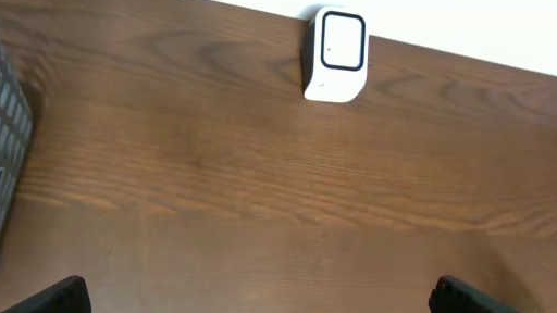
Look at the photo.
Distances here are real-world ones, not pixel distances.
need distance pixel (x=466, y=242) to pixel (x=370, y=47)
37.8 cm
Tell me the distance from the camera to pixel (x=428, y=122).
65.2 cm
depth of pixel (x=239, y=242)
48.0 cm
What's the depth to pixel (x=304, y=125)?
56.8 cm
